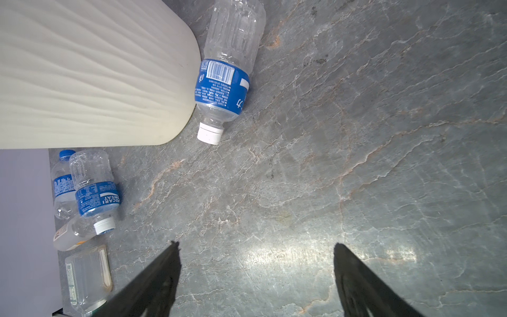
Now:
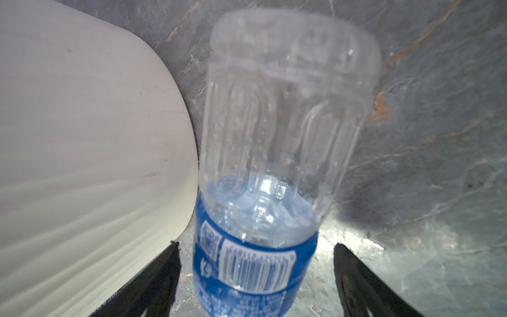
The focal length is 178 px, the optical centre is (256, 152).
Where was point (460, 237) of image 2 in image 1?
[303, 87]
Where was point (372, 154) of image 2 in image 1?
[275, 59]
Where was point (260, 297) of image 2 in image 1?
[220, 83]
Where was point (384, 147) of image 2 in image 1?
[279, 56]
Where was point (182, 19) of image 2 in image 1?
[205, 12]
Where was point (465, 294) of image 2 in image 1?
[306, 113]
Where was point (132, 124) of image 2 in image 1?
[177, 40]
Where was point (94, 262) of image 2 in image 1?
[153, 81]
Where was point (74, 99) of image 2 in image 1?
[162, 19]
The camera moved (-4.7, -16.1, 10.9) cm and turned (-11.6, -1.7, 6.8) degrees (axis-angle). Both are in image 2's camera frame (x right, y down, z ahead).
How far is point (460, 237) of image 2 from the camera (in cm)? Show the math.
Match in image 1: (303, 87)
Lens distortion: small, but non-square pixels can throw off triangulation
Depth by eye ≈ 8.6 cm
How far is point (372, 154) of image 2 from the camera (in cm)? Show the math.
Match in image 1: (275, 59)
Lens distortion: small, but non-square pixels can throw off triangulation
Depth by eye ≈ 9.6 cm
